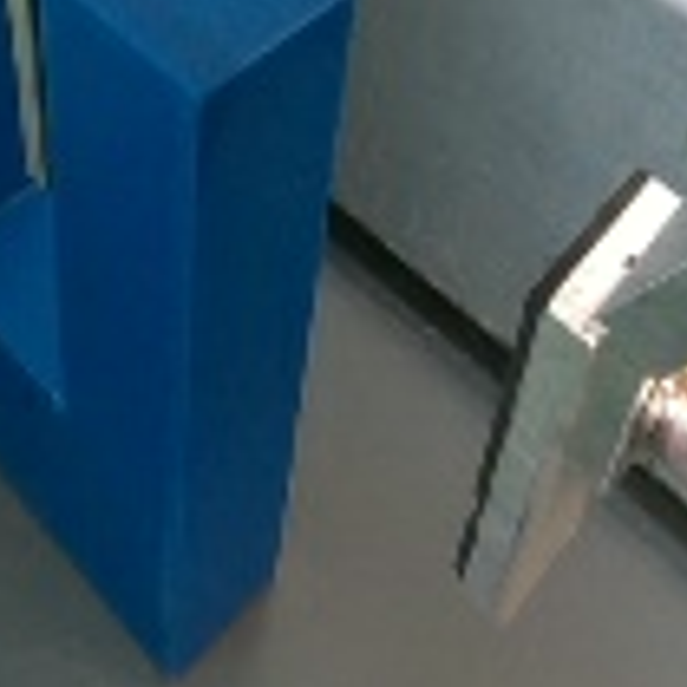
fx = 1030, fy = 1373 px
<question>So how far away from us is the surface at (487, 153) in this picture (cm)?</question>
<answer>The surface at (487, 153) sits about 25.1 cm away.</answer>
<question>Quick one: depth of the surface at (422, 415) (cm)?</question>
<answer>Its depth is about 24.2 cm.</answer>
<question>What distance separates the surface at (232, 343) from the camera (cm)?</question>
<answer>I'd say 15.4 cm.</answer>
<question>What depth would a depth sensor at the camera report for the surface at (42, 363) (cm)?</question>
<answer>18.5 cm or so.</answer>
